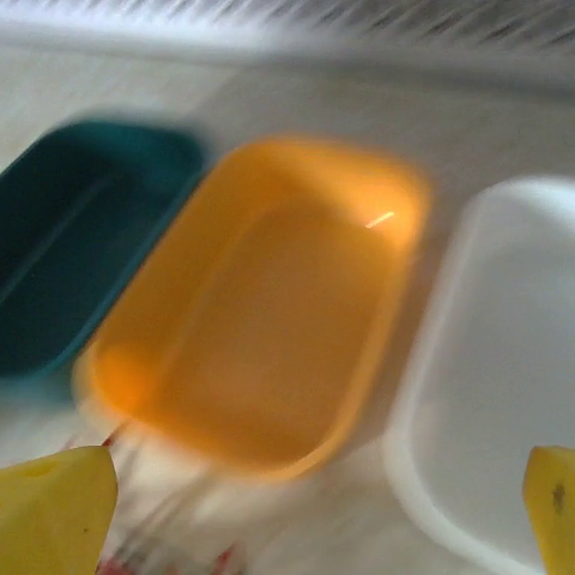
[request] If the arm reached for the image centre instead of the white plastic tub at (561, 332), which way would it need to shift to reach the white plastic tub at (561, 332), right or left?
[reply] right
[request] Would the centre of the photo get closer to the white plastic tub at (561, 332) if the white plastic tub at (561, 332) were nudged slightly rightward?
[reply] no
